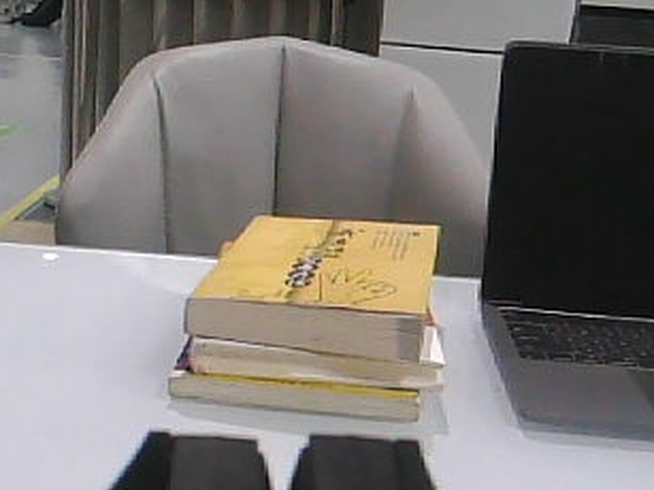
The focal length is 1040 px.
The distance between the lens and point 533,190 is 822 mm.
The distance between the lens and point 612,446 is 623 mm.
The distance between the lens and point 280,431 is 608 mm.
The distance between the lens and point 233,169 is 1175 mm.
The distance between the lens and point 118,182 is 1096 mm.
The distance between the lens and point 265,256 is 720 mm.
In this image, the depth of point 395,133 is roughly 1171 mm.
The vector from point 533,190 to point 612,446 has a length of 256 mm.
